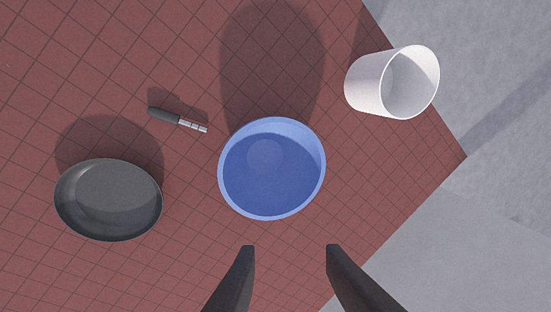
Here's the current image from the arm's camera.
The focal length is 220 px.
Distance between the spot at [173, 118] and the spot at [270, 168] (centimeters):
12 centimeters
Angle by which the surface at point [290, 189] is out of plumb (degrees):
30°
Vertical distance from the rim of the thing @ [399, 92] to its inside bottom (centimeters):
6 centimeters
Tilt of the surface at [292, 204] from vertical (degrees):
8°
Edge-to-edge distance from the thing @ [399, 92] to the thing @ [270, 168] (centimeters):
7 centimeters
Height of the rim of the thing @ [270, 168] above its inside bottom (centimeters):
5 centimeters
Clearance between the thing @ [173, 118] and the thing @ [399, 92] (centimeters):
16 centimeters
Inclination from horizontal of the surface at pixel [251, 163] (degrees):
1°
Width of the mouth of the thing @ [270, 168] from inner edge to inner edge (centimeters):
10 centimeters
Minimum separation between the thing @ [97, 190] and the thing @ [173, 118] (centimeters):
5 centimeters
